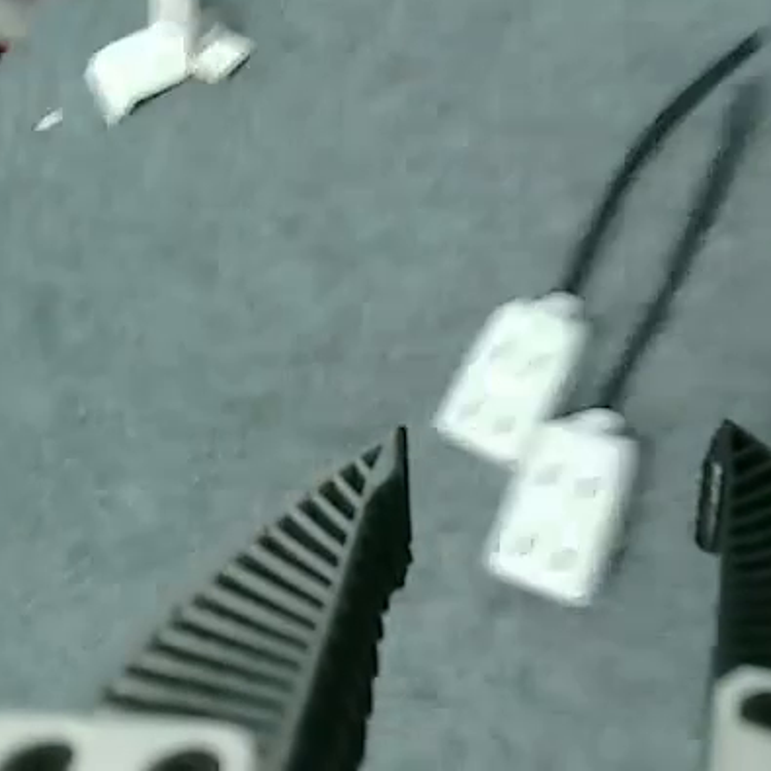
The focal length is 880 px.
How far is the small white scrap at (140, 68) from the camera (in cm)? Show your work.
Real size ≈ 6.1 cm
Opposite edges: (98, 110), (200, 10)
Size in pixels = √((200 − 98)² + (110 − 10)²) = 143 px
Depth = focal length × real size / size in pixels = 880 × 6.1 / 143 = 37.5 cm
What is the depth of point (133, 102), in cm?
36.9
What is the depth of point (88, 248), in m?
0.353
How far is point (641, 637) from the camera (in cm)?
25.2
